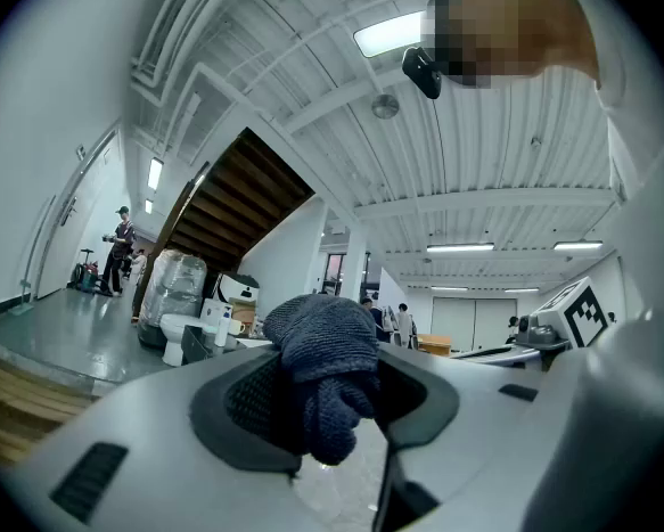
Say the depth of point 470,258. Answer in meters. 3.26
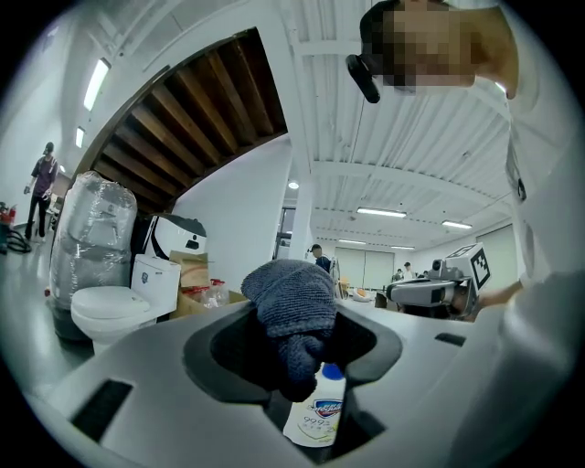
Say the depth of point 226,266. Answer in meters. 1.35
